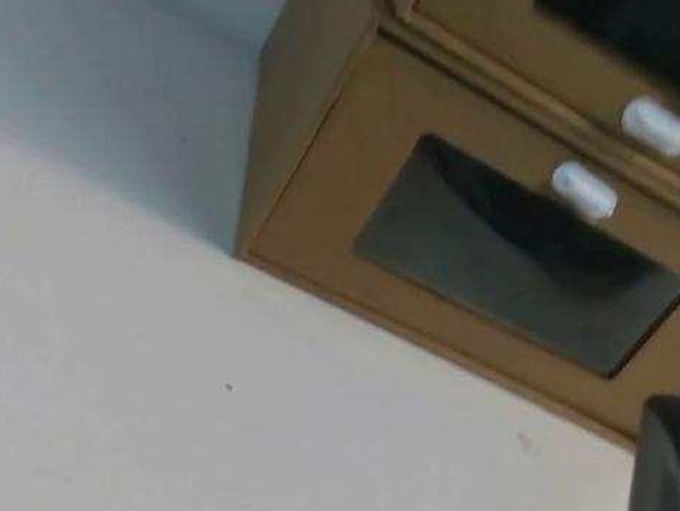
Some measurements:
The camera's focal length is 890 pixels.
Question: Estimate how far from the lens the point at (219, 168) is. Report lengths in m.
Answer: Roughly 0.516 metres from the viewpoint.

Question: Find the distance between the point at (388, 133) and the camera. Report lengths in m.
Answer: Depth: 0.424 metres.

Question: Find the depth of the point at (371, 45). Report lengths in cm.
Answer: Maybe 40.7 centimetres.

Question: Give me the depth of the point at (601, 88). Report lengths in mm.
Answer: It's roughly 420 millimetres from the lens.

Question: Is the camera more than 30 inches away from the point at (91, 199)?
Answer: Nope

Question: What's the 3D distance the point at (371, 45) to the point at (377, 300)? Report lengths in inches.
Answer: Just about 5.2 inches.

